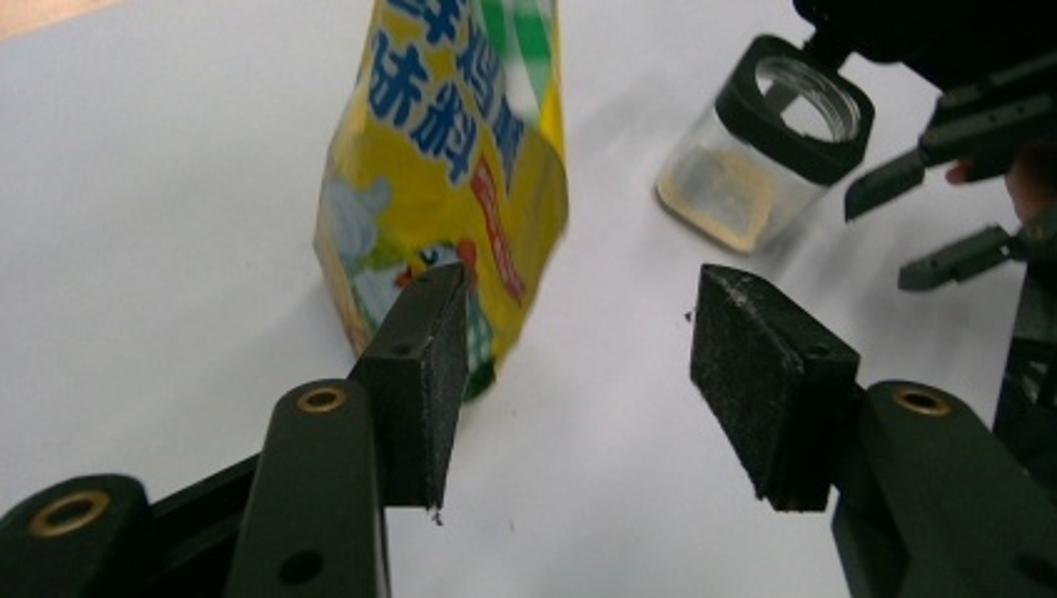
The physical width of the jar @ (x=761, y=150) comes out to 6.8 centimetres.
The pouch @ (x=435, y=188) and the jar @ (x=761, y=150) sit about 17.6 centimetres from each other.
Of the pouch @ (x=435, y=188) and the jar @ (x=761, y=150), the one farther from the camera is the jar.
